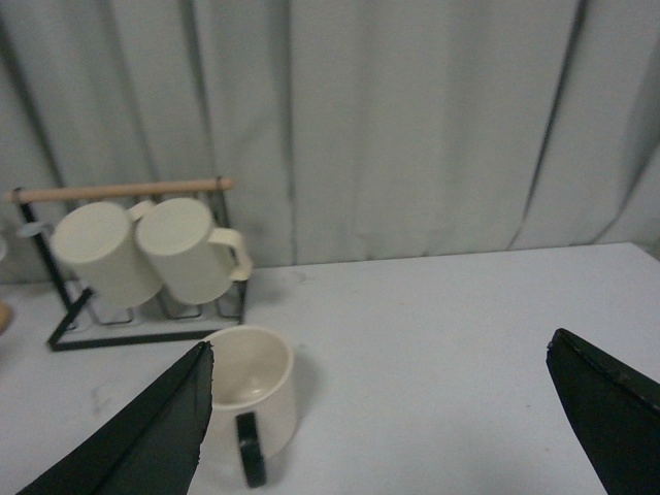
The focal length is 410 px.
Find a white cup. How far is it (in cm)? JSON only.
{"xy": [179, 237], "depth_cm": 40.0}
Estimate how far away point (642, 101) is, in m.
0.497
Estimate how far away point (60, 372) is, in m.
0.453
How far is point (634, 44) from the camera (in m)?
0.454
